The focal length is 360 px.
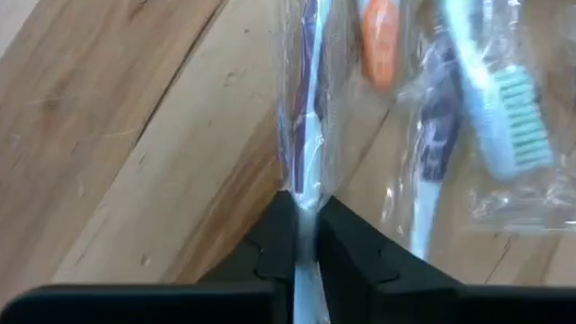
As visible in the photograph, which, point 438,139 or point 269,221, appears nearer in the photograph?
point 269,221

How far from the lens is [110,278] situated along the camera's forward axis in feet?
0.32

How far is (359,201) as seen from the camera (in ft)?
0.36

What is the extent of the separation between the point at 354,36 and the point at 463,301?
87 mm

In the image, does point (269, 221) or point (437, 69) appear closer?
point (269, 221)

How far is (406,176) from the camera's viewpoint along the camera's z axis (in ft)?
0.37

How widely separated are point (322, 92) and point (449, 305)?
74 millimetres

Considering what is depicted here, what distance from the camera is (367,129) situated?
10.9 cm

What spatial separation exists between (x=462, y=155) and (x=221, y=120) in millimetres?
77

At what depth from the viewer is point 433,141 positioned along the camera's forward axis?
112 millimetres

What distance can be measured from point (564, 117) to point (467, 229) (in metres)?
0.05

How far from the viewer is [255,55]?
0.10 metres

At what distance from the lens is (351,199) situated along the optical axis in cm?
10.9

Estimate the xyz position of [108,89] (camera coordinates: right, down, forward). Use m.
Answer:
(-0.049, -0.020, 0.094)

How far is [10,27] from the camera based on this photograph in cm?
8.8

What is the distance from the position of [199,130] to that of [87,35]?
0.129 ft

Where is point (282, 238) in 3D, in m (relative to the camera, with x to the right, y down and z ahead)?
(-0.001, 0.016, 0.075)

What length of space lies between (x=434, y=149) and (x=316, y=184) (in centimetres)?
4.1

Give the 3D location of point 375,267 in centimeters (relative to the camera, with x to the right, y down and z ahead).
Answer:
(1.5, 1.9, 6.4)

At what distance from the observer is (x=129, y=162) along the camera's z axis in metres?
0.10

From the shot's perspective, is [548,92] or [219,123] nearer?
[219,123]
